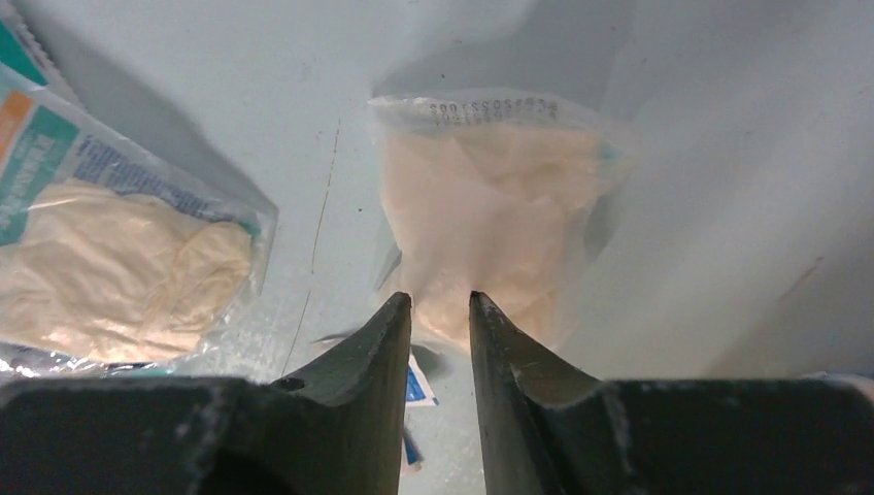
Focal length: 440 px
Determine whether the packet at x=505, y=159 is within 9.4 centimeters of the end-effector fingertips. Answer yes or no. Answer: Yes
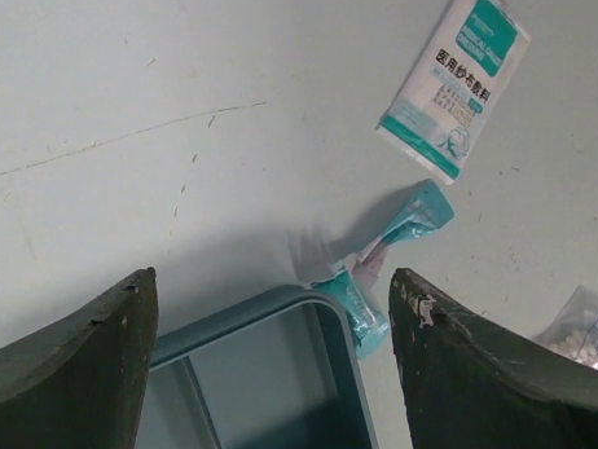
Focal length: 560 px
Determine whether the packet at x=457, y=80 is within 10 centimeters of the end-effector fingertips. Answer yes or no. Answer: No
